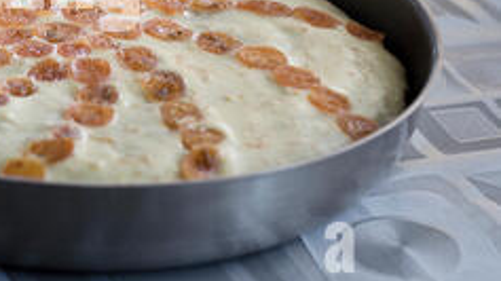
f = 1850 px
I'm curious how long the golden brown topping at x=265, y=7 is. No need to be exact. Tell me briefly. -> Around 3 centimetres long.
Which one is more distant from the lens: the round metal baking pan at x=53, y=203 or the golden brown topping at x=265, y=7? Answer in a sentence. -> That would be the golden brown topping.
